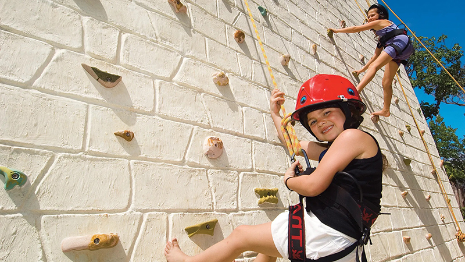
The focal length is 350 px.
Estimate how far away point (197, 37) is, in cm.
186.7
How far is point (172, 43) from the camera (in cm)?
172.8
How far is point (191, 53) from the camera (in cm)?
179.1
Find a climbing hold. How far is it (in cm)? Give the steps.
Position in the image: (90, 242)
Endpoints: (61, 245), (118, 239)
Apparent span = sqrt((118 - 61)^2 + (245 - 239)^2) = 57 px
Actual span ≈ 19.3 cm
Depth = focal length * actual span / apparent span = 350 * 19.3 / 57 = 118.5 cm
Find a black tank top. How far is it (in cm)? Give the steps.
Position in the image: (368, 188)
Endpoints: (327, 225), (381, 152)
Apparent span = sqrt((381 - 327)^2 + (225 - 152)^2) = 91 px
Actual span ≈ 33.7 cm
Depth = focal length * actual span / apparent span = 350 * 33.7 / 91 = 129.6 cm
